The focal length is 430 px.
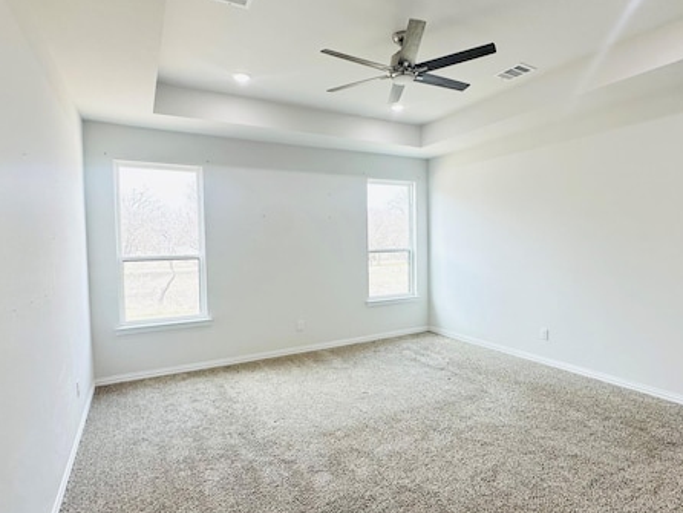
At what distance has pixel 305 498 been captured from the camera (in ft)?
7.66

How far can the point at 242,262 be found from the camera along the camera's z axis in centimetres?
487

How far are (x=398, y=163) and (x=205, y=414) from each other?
3.95 metres

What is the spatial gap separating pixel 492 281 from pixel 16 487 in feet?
15.3

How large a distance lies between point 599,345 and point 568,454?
171 centimetres

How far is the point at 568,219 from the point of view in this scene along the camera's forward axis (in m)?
4.25

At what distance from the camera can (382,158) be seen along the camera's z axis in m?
5.75

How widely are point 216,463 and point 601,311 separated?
3557 millimetres

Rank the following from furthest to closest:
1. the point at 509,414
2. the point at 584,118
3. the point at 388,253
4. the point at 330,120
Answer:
the point at 388,253 → the point at 330,120 → the point at 584,118 → the point at 509,414

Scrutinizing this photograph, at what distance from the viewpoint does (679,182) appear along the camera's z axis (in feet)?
11.0

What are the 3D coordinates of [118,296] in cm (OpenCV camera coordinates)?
(-214, 39, 431)

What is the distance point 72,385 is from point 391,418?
2243 mm

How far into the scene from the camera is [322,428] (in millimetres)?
3200

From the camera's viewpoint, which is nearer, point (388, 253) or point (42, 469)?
point (42, 469)

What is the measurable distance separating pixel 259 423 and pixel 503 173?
3.73 meters

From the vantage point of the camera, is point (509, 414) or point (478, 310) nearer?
point (509, 414)

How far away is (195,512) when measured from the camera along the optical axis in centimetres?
226

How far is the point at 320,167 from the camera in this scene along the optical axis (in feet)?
17.4

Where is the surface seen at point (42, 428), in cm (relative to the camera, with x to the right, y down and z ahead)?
(-140, 81, 210)

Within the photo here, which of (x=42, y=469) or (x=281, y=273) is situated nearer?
(x=42, y=469)

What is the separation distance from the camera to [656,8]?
2625mm

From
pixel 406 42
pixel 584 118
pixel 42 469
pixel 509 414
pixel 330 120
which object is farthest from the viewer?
pixel 330 120

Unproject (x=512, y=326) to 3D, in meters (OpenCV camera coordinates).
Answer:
(1.98, 0.81, 4.91)
